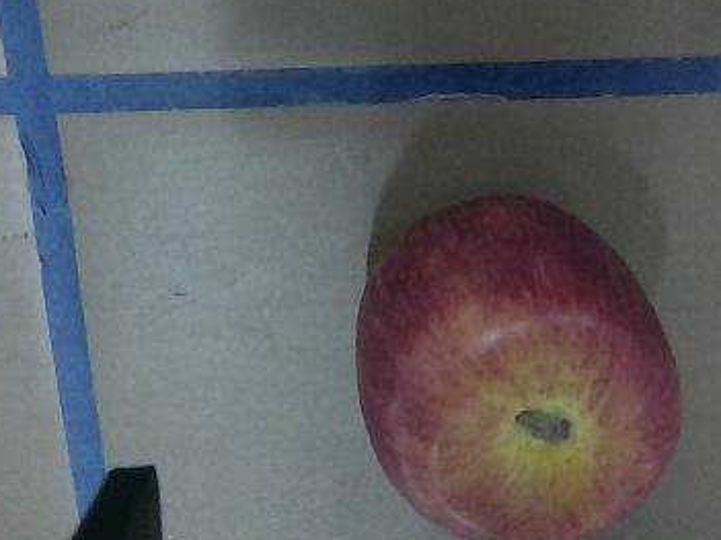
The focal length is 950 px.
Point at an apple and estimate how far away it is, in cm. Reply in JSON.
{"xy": [518, 384], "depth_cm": 20.0}
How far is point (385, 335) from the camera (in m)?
0.215
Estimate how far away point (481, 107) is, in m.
0.244
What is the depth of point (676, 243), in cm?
25.9
